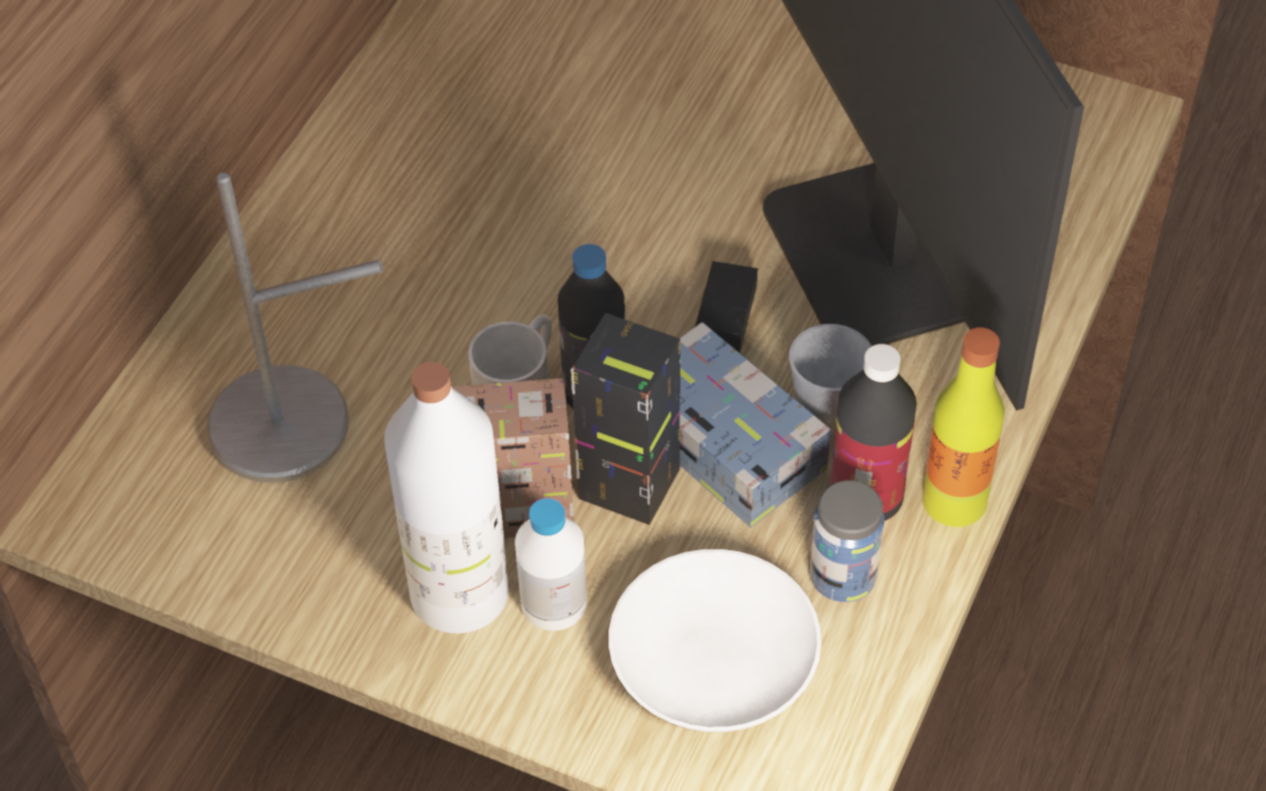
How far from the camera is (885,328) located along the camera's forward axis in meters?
2.23

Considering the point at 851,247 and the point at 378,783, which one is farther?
the point at 378,783

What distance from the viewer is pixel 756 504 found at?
81.83 inches

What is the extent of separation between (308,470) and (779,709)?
50.7cm

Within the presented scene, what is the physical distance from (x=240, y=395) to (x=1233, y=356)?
1.55 m

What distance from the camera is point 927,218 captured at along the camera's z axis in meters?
2.11

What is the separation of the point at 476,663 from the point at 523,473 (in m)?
0.17

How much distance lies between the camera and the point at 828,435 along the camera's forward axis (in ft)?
6.88

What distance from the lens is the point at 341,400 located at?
2180 millimetres

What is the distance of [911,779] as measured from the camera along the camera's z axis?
9.149 ft

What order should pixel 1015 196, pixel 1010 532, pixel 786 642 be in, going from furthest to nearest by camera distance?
pixel 1010 532, pixel 786 642, pixel 1015 196

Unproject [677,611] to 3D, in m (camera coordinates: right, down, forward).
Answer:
(0.039, 0.190, 2.038)

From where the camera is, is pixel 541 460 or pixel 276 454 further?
pixel 276 454

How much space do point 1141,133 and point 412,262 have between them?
2.509ft

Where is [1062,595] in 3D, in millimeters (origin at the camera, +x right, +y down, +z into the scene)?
(547, 255, 2945)

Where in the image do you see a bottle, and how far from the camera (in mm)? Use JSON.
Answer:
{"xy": [965, 436], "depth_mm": 1992}

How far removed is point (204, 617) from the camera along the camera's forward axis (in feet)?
6.73

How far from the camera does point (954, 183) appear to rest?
201.6 cm
